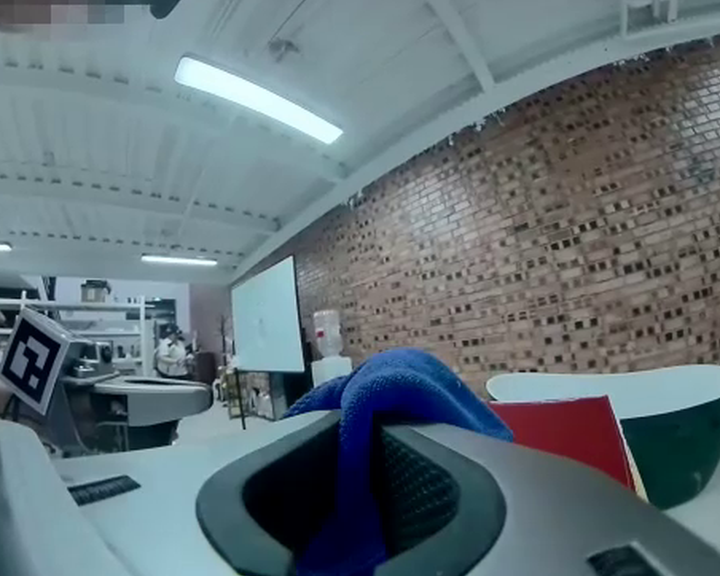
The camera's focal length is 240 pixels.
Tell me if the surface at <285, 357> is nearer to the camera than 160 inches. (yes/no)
yes
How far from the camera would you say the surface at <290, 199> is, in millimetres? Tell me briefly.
From where the picture was taken, the surface at <290, 199> is about 3949 millimetres away.
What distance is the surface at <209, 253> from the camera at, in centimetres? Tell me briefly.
The estimated depth of the surface at <209, 253> from the camera is 528.2 centimetres.
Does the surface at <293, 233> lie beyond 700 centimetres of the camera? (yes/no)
no
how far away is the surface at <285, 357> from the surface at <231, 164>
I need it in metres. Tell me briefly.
distance from the surface at <231, 164> to the surface at <285, 357> is roughly 2.673 metres
